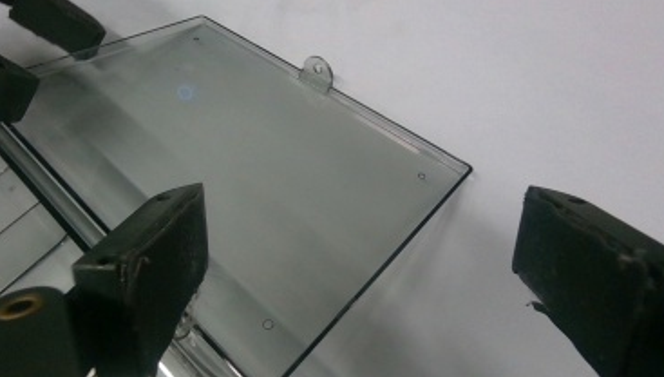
closer: the spot at pixel (163, 98) or the spot at pixel (393, 323) ... The spot at pixel (393, 323).
measured distance the spot at pixel (306, 131) to the spot at pixel (194, 67) ... 8.2 cm.
the spot at pixel (608, 82) distance from the spot at pixel (393, 323) ... 16.0 cm.
distance from camera to the spot at pixel (415, 167) ... 17.8 cm.
